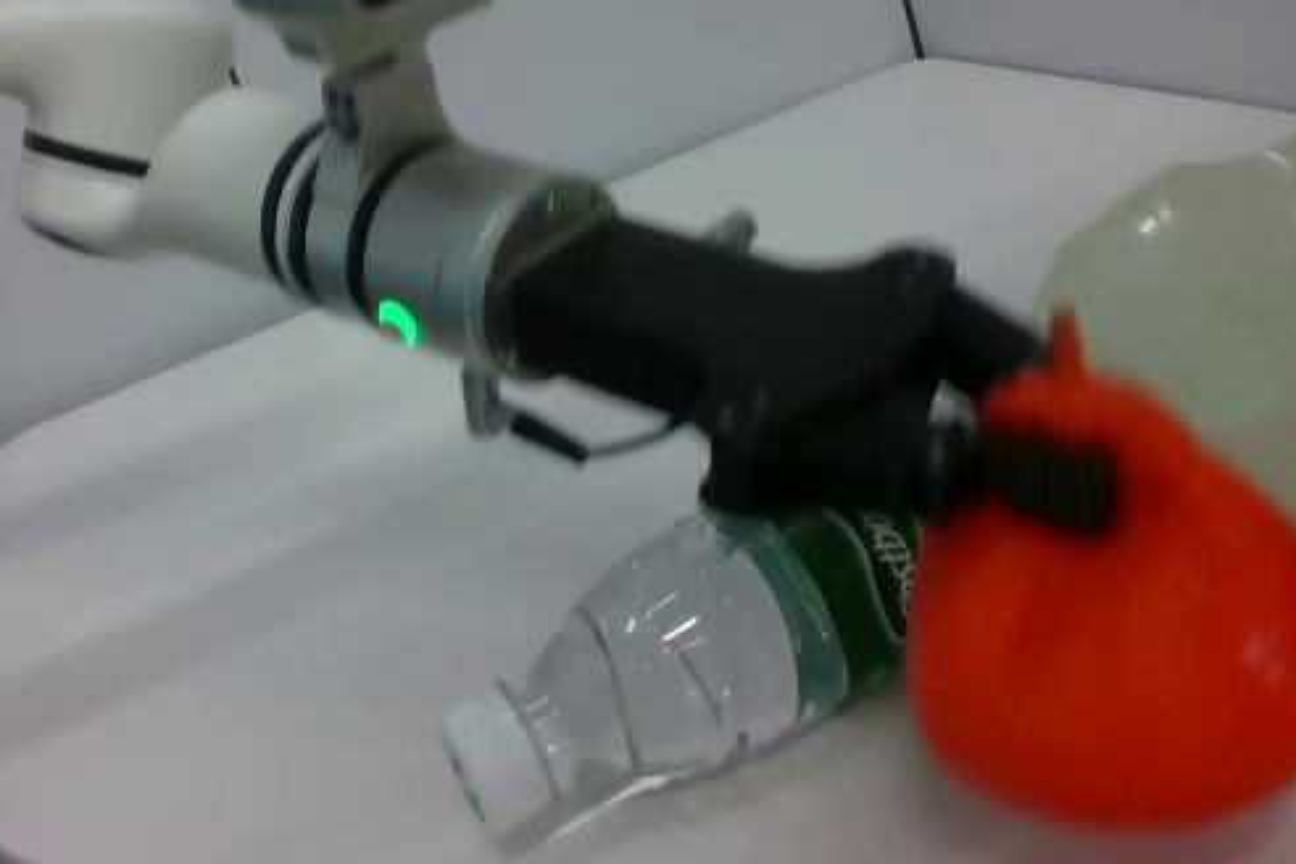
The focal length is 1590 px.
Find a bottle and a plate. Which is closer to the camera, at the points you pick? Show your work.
Bottle: at (699, 651), depth: about 39.7 cm
Plate: at (1223, 256), depth: about 52.6 cm
Depths: 39.7 < 52.6
Answer: bottle
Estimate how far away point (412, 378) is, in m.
0.751
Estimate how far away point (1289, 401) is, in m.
0.488
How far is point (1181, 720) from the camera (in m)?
0.287
